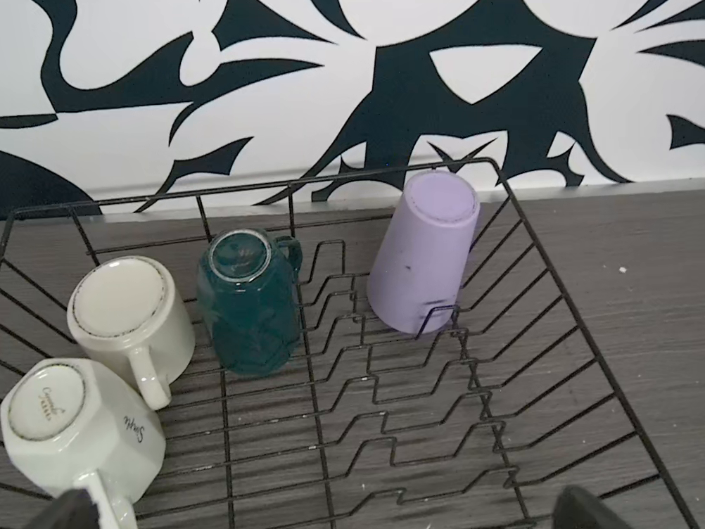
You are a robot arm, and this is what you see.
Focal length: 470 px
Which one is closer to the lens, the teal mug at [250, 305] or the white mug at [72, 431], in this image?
The white mug.
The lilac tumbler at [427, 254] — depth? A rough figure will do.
39 centimetres.
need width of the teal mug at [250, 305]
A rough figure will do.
8 centimetres.
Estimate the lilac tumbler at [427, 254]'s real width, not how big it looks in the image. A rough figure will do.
7 centimetres.
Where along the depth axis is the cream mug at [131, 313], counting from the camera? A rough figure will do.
35 centimetres.
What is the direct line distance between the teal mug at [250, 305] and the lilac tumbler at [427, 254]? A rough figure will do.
15 centimetres.
